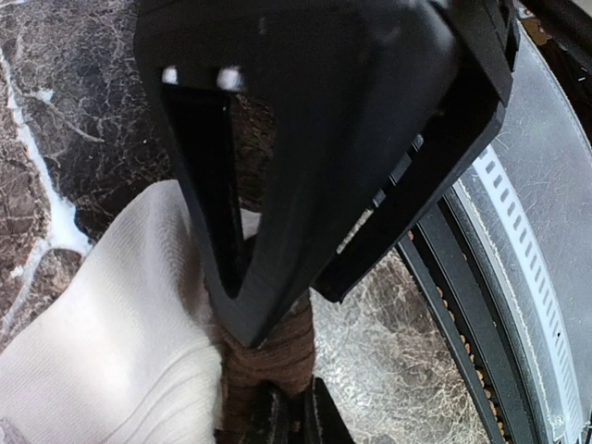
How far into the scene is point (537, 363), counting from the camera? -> around 16.0 centimeters
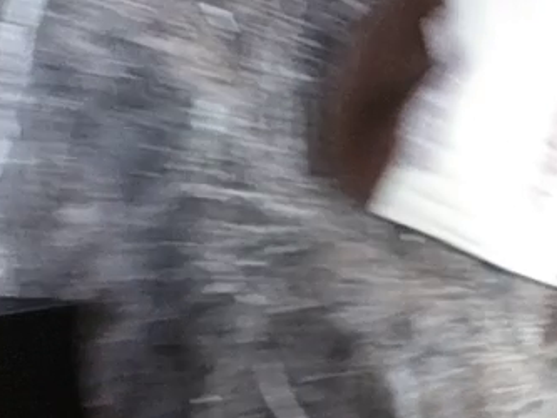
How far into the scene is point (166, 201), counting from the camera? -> around 16.4 centimeters
